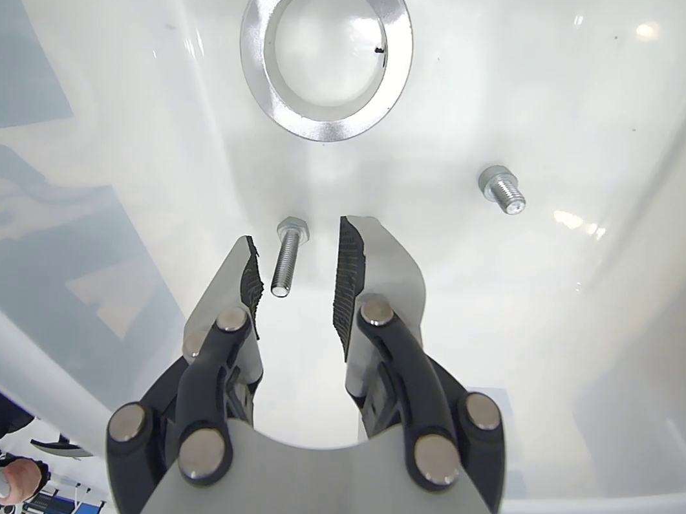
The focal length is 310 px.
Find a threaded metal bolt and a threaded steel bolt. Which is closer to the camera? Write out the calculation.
Threaded metal bolt: at (498, 185), depth ≈ 11.0 cm
Threaded steel bolt: at (294, 233), depth ≈ 14.1 cm
Comparison: 11.0 < 14.1
Closer: threaded metal bolt
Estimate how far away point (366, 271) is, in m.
0.10
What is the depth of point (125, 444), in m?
0.06
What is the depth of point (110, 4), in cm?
9.8
